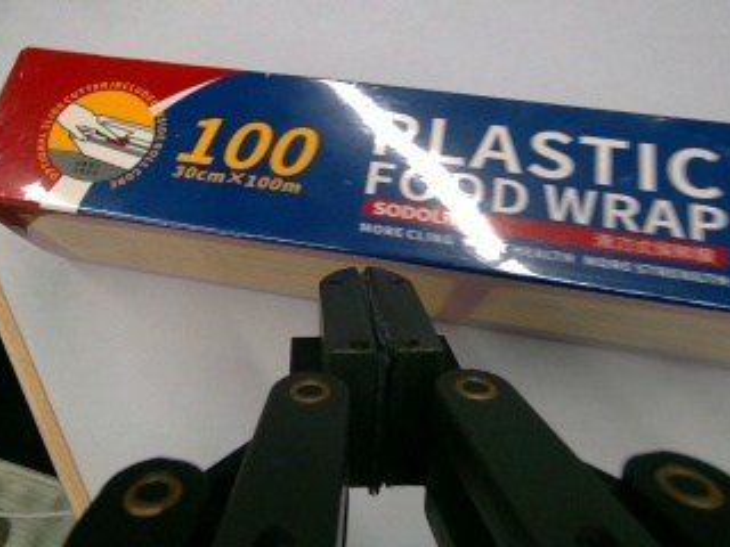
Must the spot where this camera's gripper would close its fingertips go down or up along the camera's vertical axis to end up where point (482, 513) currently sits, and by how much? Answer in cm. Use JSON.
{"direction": "down", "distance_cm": 2.1}

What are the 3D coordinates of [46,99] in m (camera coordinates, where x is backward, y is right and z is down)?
(-0.135, -0.092, -0.051)

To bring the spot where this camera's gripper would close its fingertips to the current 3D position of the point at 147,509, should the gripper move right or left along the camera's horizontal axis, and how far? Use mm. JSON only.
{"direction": "left", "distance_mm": 21}

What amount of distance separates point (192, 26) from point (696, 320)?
0.694ft

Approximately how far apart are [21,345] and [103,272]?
0.127 feet

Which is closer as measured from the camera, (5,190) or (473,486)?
(473,486)

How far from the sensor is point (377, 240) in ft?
0.41

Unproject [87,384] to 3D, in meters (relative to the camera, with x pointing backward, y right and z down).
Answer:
(-0.161, -0.094, 0.038)

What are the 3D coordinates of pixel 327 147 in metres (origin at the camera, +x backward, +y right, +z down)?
(-0.132, -0.010, -0.034)

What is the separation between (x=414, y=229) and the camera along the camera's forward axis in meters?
0.12

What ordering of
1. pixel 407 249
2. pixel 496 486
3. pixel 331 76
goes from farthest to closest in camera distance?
pixel 331 76 → pixel 407 249 → pixel 496 486

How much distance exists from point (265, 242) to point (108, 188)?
0.152ft

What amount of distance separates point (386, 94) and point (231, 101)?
1.70 inches

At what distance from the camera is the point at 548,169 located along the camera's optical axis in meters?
0.13

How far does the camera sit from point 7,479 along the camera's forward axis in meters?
0.20

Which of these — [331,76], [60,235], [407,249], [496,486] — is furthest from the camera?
[331,76]

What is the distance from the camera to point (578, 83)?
0.20 metres

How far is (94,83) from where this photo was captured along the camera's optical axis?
5.40 inches

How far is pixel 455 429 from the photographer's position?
65 millimetres

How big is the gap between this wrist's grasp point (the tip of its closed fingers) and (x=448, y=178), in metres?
0.04

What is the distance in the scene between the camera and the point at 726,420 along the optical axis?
16.5 centimetres

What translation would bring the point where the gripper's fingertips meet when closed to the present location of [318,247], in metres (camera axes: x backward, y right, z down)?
(-0.011, -0.010, -0.013)

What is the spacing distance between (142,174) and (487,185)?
0.298ft

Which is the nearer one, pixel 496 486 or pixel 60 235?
pixel 496 486

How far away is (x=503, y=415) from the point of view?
0.07 metres

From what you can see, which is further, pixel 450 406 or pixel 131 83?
pixel 131 83

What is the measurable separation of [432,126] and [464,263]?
39 mm
